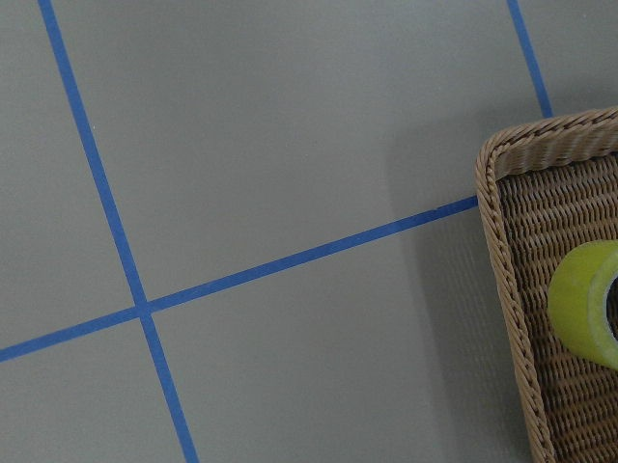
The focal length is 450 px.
What is the true 3D distance from the surface at (354, 88) to the surface at (548, 413)? Answer: 33.7 centimetres
Give me the range from the camera to the surface at (202, 70). Answer: 38.9 centimetres
depth check: the surface at (530, 417) beyond the surface at (354, 88)? Write 1 for yes and 0 for no. Answer: 0
Compute the norm of the vector from the surface at (604, 197) to the surface at (530, 417). Answer: 21.1 centimetres
What's the camera's distance to the surface at (421, 375)? Answer: 40.1 centimetres
Estimate the camera's range to the surface at (548, 413). Answer: 39.6 centimetres
